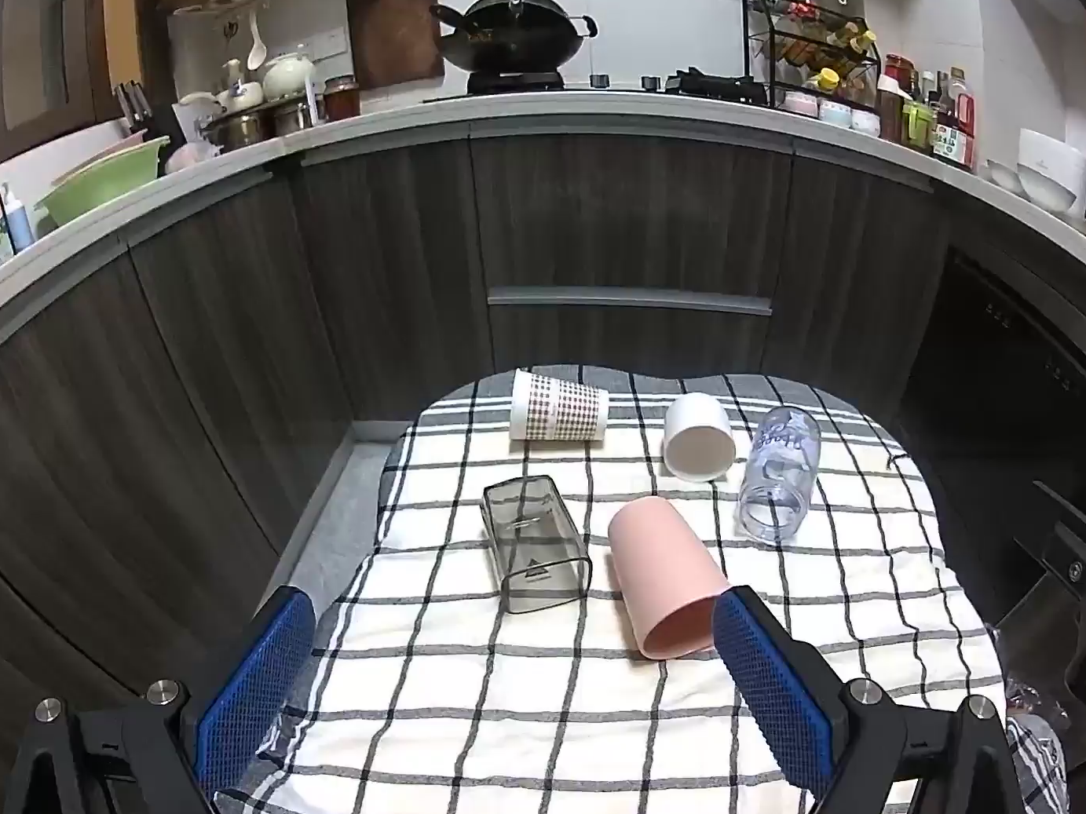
> Measure the patterned paper cup near x=547, y=407 for me, longest side.
3.7 in
> how wide would u say the patterned paper cup near x=547, y=407 is
2.3 in
> Which object lies further away from the lens, the white cup near x=700, y=450 or the pink cup near x=669, y=578?
the white cup
